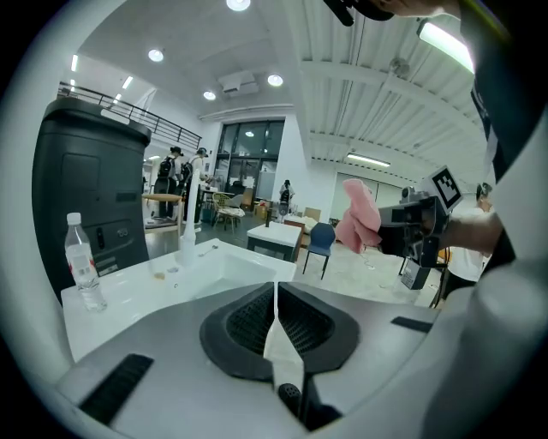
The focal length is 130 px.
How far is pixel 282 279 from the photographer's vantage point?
0.477 metres

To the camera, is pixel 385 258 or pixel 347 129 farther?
pixel 385 258

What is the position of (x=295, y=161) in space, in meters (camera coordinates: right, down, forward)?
(0.865, -2.339, 4.942)

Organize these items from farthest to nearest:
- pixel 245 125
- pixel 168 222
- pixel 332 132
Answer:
pixel 245 125, pixel 332 132, pixel 168 222

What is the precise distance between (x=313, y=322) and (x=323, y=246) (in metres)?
2.335

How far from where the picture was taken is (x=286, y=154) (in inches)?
196.96

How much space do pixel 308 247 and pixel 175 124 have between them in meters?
7.594

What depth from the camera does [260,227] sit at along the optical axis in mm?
1299

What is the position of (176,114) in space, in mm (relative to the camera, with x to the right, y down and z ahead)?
(-4615, -4955, 4191)

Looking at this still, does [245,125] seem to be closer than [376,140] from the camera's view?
No

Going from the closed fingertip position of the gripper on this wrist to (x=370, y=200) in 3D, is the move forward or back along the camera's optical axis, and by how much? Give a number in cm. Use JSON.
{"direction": "forward", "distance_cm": 4.9}

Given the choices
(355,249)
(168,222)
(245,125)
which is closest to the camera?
(355,249)

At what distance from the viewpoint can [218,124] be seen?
5.711m

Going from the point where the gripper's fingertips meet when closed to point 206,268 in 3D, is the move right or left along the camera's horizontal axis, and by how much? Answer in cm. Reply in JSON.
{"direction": "left", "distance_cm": 30.6}

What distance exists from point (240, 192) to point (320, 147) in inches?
111.95

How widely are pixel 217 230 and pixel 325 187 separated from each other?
4108 millimetres

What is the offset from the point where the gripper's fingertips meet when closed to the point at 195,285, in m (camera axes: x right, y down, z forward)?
(-0.329, 0.219, 0.333)

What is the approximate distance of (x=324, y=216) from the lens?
489.0 centimetres

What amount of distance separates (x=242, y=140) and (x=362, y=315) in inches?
282.92

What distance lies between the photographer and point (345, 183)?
0.185 m

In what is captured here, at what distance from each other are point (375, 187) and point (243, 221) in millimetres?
5077

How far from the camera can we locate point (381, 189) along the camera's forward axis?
414.1 cm

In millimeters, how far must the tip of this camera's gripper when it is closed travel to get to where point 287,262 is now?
521

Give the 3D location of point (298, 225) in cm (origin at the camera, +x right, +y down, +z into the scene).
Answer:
(42.0, 10.4, 223.8)

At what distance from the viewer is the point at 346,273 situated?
218.8cm

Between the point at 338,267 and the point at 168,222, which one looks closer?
the point at 168,222

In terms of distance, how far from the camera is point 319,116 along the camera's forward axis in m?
2.212
